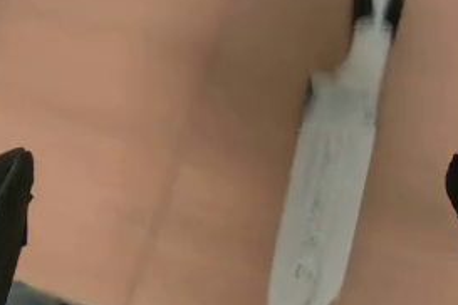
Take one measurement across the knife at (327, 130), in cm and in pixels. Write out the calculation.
Real span ≈ 4.5 cm
Endpoints: (300, 125), (374, 140)
Apparent span = √((374 - 300)² + (140 - 125)²) = 76 px
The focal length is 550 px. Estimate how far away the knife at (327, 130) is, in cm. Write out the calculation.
Depth = focal length × real span / apparent span = 550 × 4.5 / 76 = 32.6 cm
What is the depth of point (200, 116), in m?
0.356
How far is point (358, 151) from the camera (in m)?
0.325
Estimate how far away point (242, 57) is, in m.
0.365
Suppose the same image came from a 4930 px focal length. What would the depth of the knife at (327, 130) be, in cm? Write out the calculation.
Depth = focal length × real span / apparent span = 4930 × 4.5 / 76 = 291.9 cm
